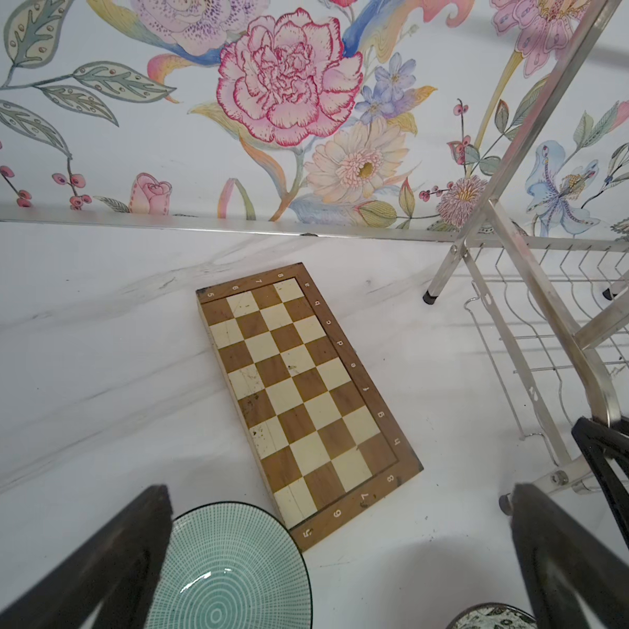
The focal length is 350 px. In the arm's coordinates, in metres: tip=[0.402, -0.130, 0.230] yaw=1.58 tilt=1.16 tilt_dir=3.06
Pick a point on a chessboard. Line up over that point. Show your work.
Chessboard: at (334, 455)
Going straight down, the gripper lands at: (284, 574)
Offset right in the image ≈ 0.036 m
Offset up in the image ≈ 0.077 m
Image right, in the arm's axes = (cos(yaw), sin(yaw)) = (cos(1.58), sin(1.58)) = (-0.009, 1.000)
Image up, in the arm's axes = (-sin(yaw), cos(yaw)) = (-1.000, -0.009)
Move = offset right * image right + offset up * image up = 0.036 * (-0.009, 1.000) + 0.077 * (-1.000, -0.009) = (-0.077, 0.035) m
New position = tip + move = (0.402, -0.130) + (-0.077, 0.035) = (0.325, -0.095) m
Distance to move = sqrt((-0.077)^2 + 0.035^2) = 0.085 m
Already lined up (within 0.02 m)? 0.085 >= 0.02, so no
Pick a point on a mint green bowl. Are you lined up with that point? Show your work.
Mint green bowl: at (233, 582)
Going straight down, the gripper lands at: (284, 574)
Offset right in the image ≈ -0.032 m
Offset up in the image ≈ -0.002 m
Image right, in the arm's axes = (cos(yaw), sin(yaw)) = (cos(1.58), sin(1.58)) = (-0.009, 1.000)
Image up, in the arm's axes = (-sin(yaw), cos(yaw)) = (-1.000, -0.009)
Move = offset right * image right + offset up * image up = -0.032 * (-0.009, 1.000) + (-0.002) * (-1.000, -0.009) = (0.002, -0.032) m
New position = tip + move = (0.402, -0.130) + (0.002, -0.032) = (0.404, -0.162) m
Distance to move = sqrt(0.002^2 + (-0.032)^2) = 0.032 m
Lined up (within 0.02 m)? 0.032 >= 0.02, so no
